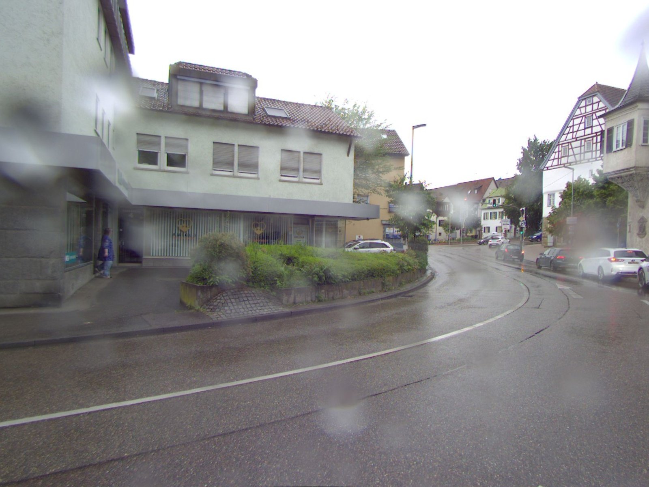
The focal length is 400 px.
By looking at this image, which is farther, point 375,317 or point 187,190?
point 187,190

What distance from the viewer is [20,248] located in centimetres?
832

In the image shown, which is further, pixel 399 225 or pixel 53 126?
pixel 399 225

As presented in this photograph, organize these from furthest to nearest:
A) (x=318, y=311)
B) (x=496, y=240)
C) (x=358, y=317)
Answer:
(x=496, y=240)
(x=358, y=317)
(x=318, y=311)

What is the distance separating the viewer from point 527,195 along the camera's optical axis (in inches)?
2844

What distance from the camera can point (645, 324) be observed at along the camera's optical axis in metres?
7.92

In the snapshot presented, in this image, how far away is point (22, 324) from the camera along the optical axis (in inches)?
329

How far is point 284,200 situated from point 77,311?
38.1ft

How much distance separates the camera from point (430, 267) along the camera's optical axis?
22894mm

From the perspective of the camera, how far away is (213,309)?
8633 millimetres

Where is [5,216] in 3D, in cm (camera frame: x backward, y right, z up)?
(-818, -667, 53)

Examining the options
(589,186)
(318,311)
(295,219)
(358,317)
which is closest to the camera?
(318,311)

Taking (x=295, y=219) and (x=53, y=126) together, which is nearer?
(x=53, y=126)

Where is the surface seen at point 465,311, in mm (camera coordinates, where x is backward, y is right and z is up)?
(-9347, 3268, -1521)

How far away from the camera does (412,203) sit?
2031 cm

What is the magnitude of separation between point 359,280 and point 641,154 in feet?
67.1

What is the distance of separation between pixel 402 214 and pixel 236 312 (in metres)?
11.6

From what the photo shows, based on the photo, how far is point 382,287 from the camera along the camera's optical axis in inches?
540

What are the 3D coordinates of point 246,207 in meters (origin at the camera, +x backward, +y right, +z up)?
(-18.27, -3.59, 1.58)

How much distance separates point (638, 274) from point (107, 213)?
69.1ft

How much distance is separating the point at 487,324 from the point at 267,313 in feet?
15.3

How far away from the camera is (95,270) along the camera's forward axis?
13445mm

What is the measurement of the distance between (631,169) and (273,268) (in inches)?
907
